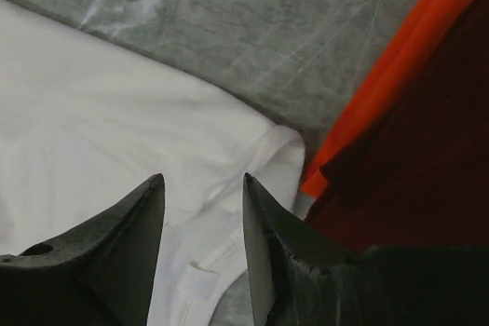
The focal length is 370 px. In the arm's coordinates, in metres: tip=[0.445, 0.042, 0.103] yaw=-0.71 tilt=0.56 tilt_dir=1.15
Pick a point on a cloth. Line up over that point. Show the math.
Cloth: at (41, 120)
Spot straight below the gripper: (232, 121)
Offset right in the picture ≈ -0.134 m
Offset up in the picture ≈ -0.006 m
Picture right, in the arm's axes = (cos(yaw), sin(yaw)) = (cos(-0.71), sin(-0.71)) = (0.758, -0.652)
Picture up, in the arm's axes = (-sin(yaw), cos(yaw)) = (0.652, 0.758)
Move = offset right · picture right + offset up · picture up = -0.134 · (0.758, -0.652) + (-0.006) · (0.652, 0.758) = (-0.105, 0.083) m
New position = tip + move = (0.445, 0.042) + (-0.105, 0.083) = (0.340, 0.125) m
Distance to move = √((-0.105)² + 0.083²) = 0.134 m
Lined up already (within 0.02 m)? 0.134 ≥ 0.02, so no
